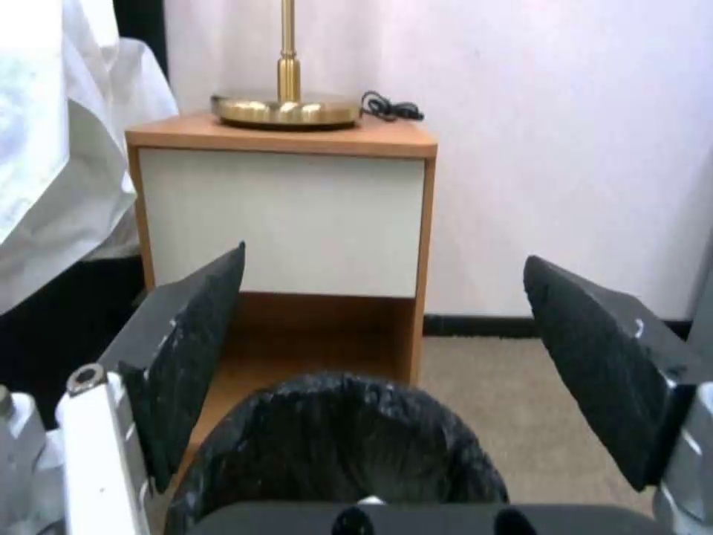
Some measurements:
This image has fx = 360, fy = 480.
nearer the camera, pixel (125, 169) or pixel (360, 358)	pixel (125, 169)
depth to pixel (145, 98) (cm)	61.7
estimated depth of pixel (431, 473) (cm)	35.6
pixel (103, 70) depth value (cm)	32.0
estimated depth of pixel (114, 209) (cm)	36.6
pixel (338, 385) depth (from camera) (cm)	37.1
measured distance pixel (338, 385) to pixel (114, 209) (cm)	26.4
